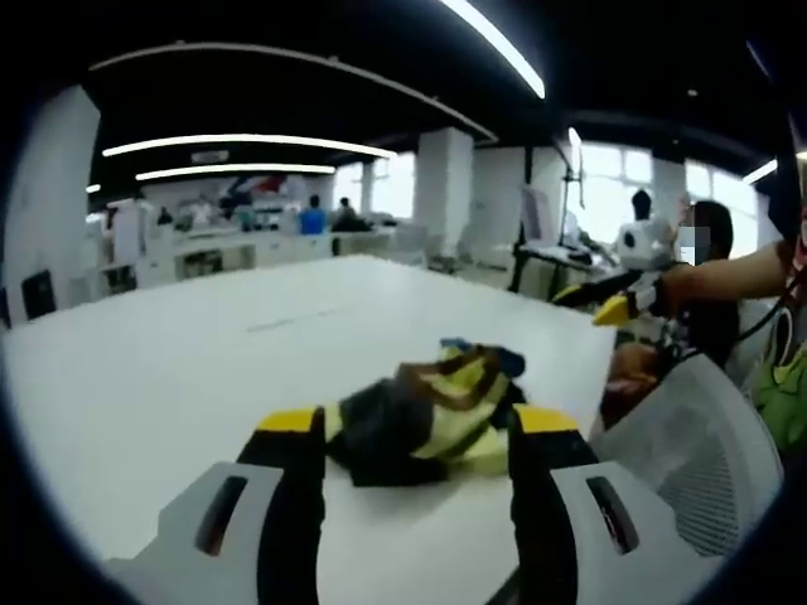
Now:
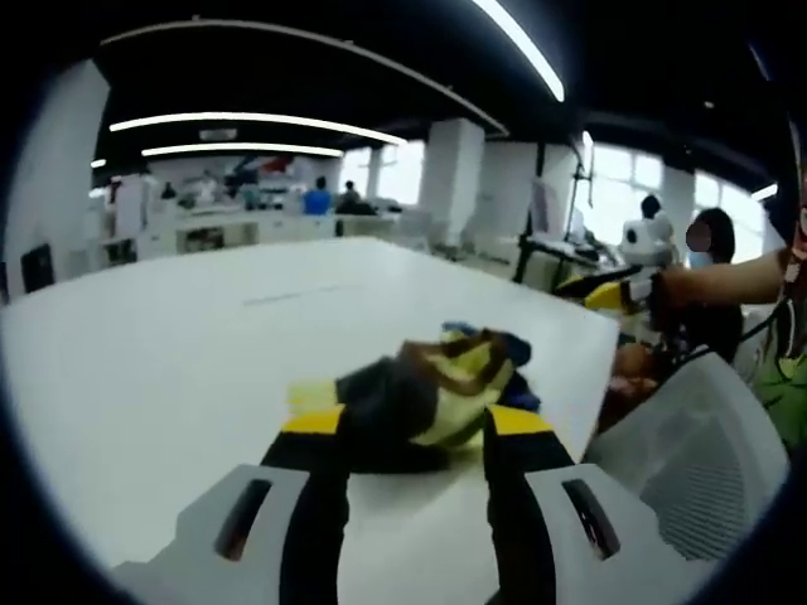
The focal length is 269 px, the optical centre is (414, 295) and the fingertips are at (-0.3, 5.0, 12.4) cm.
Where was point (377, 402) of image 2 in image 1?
[376, 424]
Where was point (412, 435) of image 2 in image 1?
[412, 450]
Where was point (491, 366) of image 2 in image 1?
[485, 380]
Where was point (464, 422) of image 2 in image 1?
[459, 437]
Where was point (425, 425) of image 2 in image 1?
[422, 440]
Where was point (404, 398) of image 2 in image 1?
[402, 418]
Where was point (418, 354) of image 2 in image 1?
[414, 375]
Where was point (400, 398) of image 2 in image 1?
[398, 419]
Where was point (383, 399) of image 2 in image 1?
[381, 420]
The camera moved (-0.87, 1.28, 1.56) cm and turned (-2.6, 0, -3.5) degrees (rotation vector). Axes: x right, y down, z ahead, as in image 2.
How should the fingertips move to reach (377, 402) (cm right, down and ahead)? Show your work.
Same point in image 1: (376, 424)
Lens distortion: small
With the camera's turn undone = (376, 424) rotated by (2.6, 0, 3.5) degrees = (369, 407)
Shift in x = 369 - 377 = -8 px, too small to triangulate
Estimated depth ≈ 18.6 cm
Right of the camera ≈ -2.7 cm
Down from the camera ≈ 7.9 cm
Offset = (right, down, depth) - fingertips = (-2.7, 7.9, 18.6) - (-0.3, 5.0, 12.4) = (-2.4, 2.9, 6.2) cm
Between the fingers? no
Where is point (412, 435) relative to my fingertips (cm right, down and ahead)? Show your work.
Same point in image 1: (412, 450)
Lens distortion: too large to triangulate
Estimated depth ≈ 17.8 cm
Right of the camera ≈ -0.1 cm
Down from the camera ≈ 10.3 cm
Offset = (right, down, depth) - fingertips = (-0.1, 10.3, 17.8) - (-0.3, 5.0, 12.4) = (0.2, 5.3, 5.4) cm
Between the fingers? no
